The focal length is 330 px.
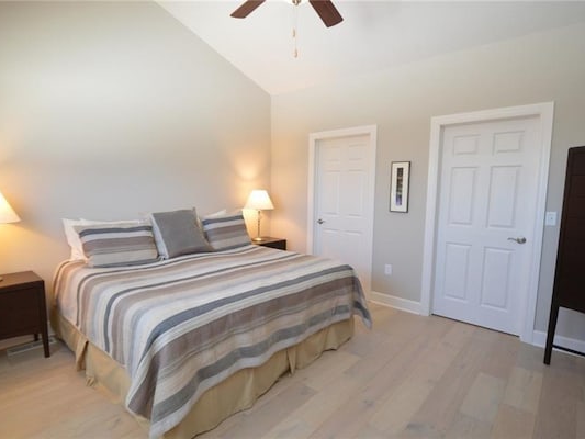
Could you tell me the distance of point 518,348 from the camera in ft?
9.12

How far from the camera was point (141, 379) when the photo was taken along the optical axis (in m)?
1.44

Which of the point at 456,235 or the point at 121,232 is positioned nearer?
the point at 121,232

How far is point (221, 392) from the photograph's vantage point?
5.78 ft

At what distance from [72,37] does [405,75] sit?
9.86 feet

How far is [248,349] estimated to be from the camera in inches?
73.2

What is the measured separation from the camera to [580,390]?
2215mm

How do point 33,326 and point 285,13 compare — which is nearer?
point 33,326

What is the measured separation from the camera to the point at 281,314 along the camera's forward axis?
2.09 meters

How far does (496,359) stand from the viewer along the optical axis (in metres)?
2.59

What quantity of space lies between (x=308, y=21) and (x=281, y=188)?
1997 mm

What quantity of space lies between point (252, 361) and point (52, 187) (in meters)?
2.18

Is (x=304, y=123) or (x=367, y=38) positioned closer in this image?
(x=367, y=38)

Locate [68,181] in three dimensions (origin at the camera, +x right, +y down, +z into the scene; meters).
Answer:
(-1.90, -0.32, 2.69)

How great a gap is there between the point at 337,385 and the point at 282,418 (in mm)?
477

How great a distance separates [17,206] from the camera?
7.96 ft

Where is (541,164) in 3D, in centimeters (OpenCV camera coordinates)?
(193, -43, 273)

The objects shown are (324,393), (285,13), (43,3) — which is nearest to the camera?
(324,393)

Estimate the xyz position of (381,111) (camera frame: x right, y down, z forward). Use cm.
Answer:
(91, -112, 351)

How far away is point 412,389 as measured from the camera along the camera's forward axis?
216 cm

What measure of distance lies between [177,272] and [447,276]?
255 cm

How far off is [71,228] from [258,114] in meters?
2.62

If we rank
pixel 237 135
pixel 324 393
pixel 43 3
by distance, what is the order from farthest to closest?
pixel 237 135 → pixel 43 3 → pixel 324 393
